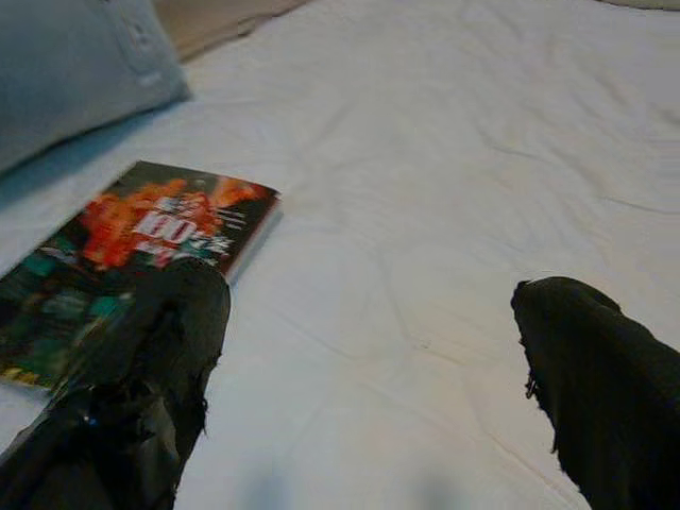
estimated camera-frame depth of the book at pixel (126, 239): 12.8 inches
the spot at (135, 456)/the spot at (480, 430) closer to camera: the spot at (135, 456)
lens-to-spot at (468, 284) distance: 12.8 inches
